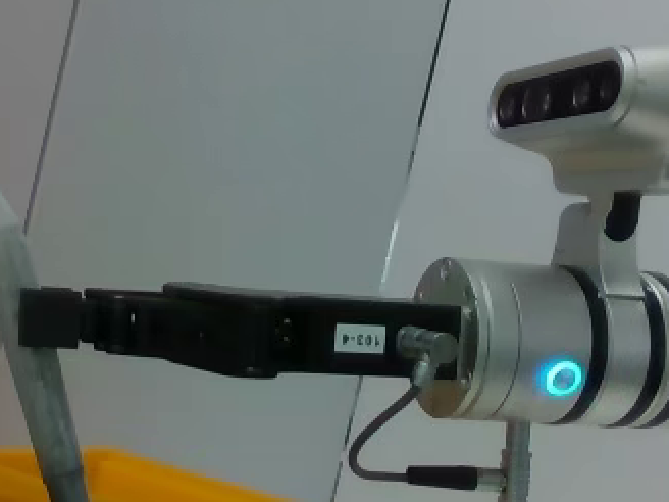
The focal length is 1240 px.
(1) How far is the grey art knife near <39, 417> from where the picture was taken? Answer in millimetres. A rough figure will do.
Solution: From the lens, the grey art knife near <39, 417> is about 405mm away.
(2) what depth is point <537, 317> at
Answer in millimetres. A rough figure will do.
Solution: By my estimate, point <537, 317> is 421mm from the camera.
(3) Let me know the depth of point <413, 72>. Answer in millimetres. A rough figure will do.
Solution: Measured from the camera, point <413, 72> is 972mm away.
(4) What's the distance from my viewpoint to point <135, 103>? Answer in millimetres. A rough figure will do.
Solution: In this image, the depth of point <135, 103> is roughly 689mm.
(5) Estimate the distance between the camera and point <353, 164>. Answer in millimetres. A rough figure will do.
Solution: The photo places point <353, 164> at a depth of 915mm.
